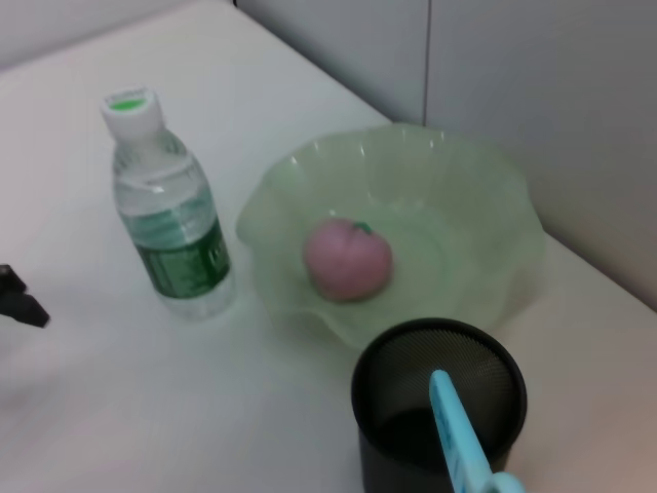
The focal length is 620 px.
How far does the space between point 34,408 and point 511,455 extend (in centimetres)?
31.3

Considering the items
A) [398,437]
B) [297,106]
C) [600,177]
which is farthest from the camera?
[297,106]

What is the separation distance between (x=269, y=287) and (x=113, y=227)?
0.629 feet

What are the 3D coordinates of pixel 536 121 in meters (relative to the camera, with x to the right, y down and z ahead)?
(0.150, -0.094, 0.468)

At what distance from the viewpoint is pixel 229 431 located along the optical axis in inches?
15.77

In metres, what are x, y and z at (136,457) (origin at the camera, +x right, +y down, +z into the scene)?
(-0.125, 0.131, 0.394)

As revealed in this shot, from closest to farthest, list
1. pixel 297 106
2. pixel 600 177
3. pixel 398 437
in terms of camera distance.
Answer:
1. pixel 398 437
2. pixel 600 177
3. pixel 297 106

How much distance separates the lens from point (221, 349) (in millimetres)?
444

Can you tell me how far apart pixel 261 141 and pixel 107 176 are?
0.484 ft

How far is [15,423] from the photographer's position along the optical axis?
0.416 m

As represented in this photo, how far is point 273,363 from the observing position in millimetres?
433

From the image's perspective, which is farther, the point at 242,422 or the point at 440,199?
the point at 440,199

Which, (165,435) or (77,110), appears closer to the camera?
(165,435)

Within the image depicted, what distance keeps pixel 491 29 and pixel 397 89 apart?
0.513ft

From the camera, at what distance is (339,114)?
625mm

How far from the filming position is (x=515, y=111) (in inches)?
18.94

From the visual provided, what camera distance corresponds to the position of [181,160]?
1.249 ft

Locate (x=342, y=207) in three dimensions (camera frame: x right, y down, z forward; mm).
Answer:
(6, -33, 514)

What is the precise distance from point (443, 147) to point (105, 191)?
30.7 centimetres

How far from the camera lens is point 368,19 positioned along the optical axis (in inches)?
23.43

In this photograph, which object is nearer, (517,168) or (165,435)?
(165,435)

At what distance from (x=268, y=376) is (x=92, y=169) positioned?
0.297 meters

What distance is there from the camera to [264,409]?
1.344 ft
